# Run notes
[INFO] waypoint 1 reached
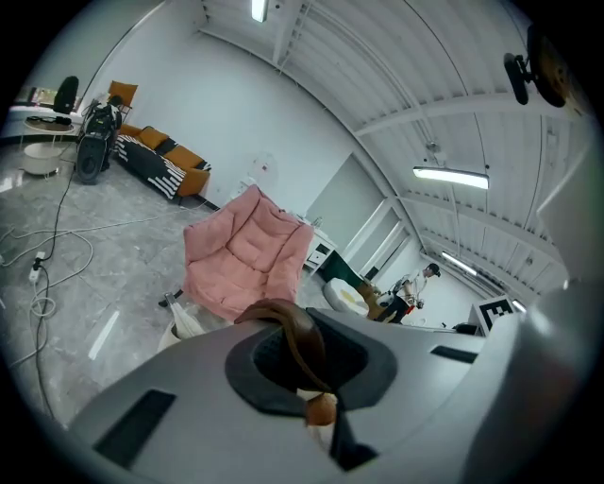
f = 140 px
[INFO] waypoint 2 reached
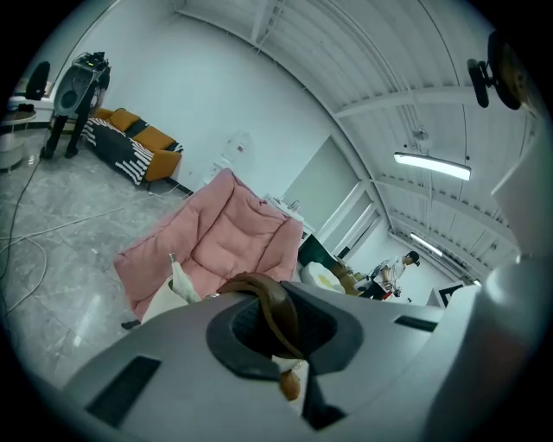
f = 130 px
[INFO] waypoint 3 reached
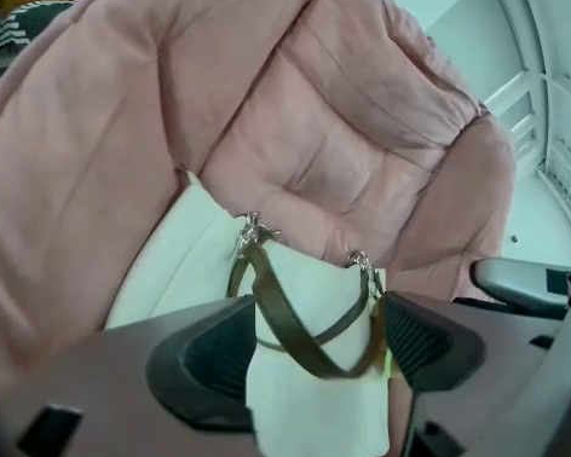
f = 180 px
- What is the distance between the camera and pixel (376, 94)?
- Roughly 0.6 ft.
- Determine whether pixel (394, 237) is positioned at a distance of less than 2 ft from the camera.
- Yes.
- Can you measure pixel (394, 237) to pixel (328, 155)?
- Roughly 0.6 ft.
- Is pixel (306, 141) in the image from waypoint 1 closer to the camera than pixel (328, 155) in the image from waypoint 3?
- No.
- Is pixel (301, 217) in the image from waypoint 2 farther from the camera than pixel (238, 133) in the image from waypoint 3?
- Yes.
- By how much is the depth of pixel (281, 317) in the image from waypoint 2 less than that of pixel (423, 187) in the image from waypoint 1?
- 7.4 ft.
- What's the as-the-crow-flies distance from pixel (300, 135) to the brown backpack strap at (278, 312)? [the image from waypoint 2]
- Roughly 8.3 ft.
